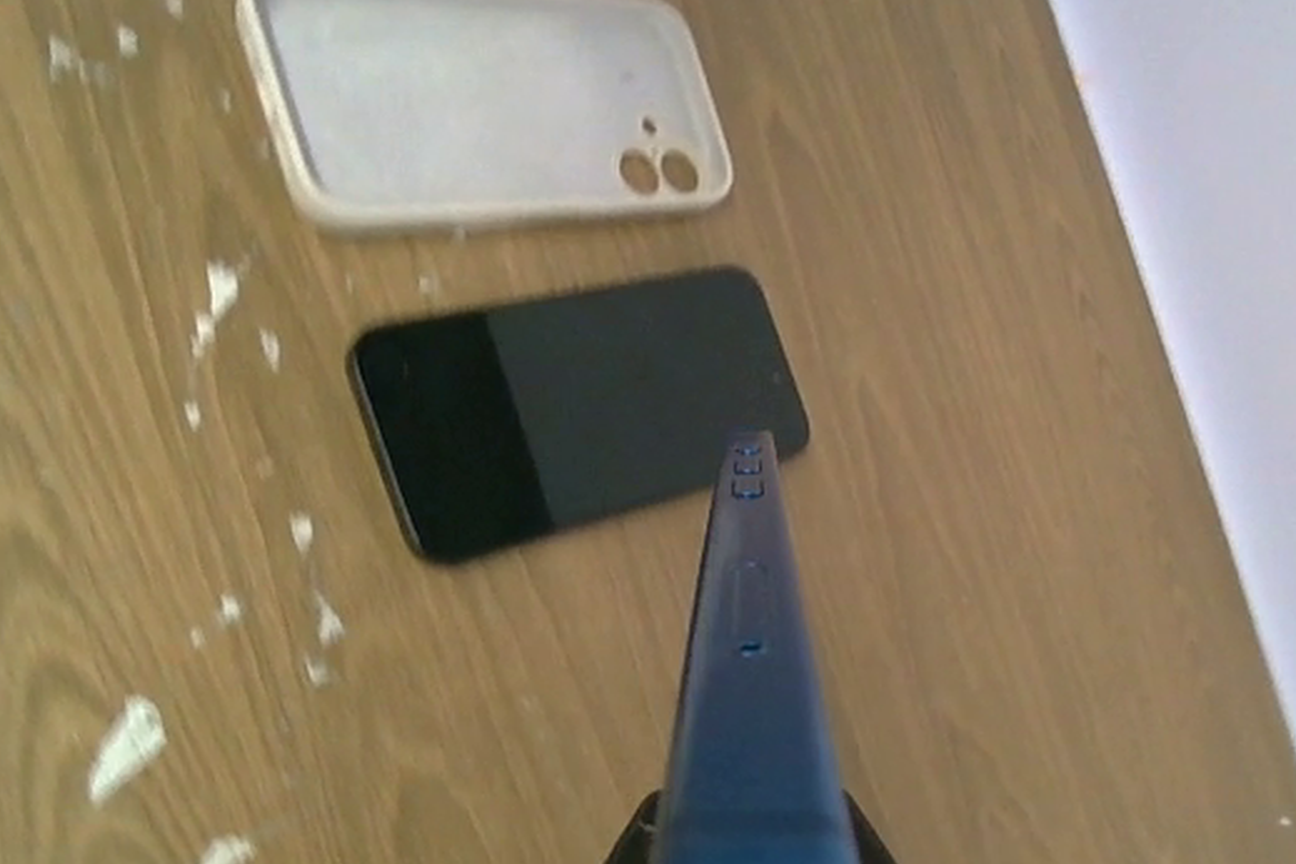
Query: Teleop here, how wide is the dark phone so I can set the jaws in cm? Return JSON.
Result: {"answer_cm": 6.9}
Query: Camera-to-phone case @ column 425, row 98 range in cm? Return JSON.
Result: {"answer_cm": 29.1}
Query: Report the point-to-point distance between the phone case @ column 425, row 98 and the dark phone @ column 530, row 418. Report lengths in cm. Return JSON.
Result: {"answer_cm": 10.2}
